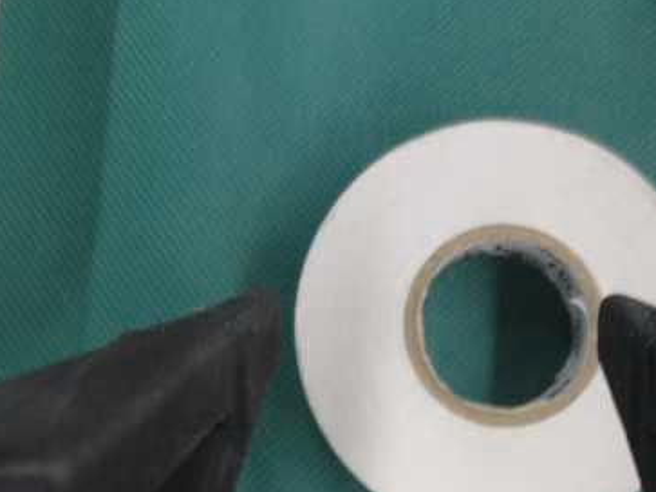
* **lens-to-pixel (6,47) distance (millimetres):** 228
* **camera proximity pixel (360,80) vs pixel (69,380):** pixel (69,380)
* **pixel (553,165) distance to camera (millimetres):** 208
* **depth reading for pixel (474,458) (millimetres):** 200
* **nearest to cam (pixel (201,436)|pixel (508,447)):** pixel (201,436)
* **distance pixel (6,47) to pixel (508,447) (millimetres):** 123
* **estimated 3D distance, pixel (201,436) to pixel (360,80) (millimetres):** 111
